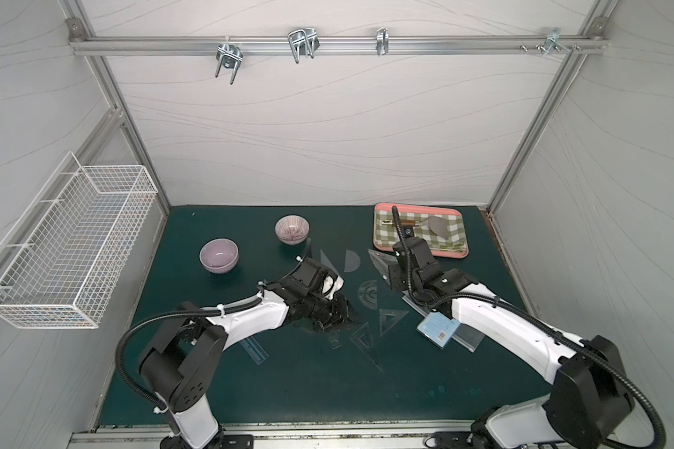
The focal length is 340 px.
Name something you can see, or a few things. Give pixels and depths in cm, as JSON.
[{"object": "plain lilac bowl", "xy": [218, 255], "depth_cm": 107.3}, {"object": "purple striped bowl", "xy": [292, 229], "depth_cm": 115.5}]
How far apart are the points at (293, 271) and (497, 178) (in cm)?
85.6
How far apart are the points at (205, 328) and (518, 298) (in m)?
0.917
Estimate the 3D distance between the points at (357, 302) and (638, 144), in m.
0.739
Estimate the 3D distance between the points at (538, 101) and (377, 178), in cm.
50.5
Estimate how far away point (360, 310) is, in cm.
98.4
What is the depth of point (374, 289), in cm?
103.3
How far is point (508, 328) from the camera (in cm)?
50.7
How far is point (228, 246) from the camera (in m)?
1.054
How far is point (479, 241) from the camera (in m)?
1.140
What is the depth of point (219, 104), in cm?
96.3
